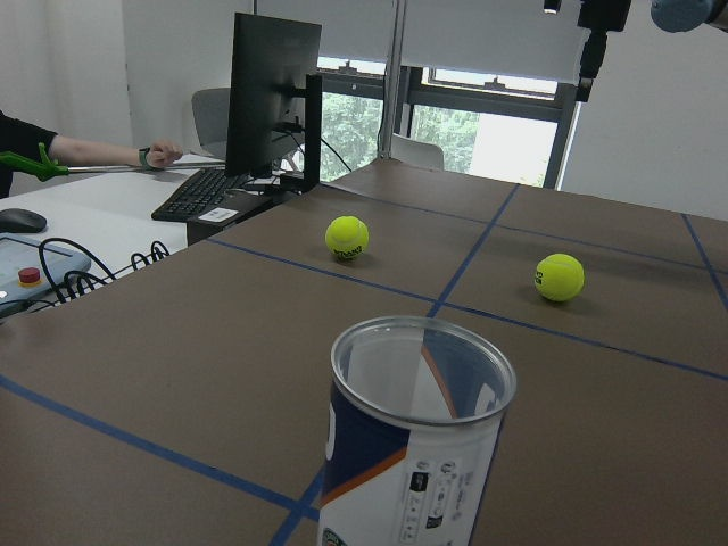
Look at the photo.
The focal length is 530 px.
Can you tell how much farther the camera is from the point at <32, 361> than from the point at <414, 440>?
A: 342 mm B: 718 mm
A
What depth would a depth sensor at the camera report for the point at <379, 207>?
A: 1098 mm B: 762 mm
A
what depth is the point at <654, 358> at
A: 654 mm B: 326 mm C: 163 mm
A
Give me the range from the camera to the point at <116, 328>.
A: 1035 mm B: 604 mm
B
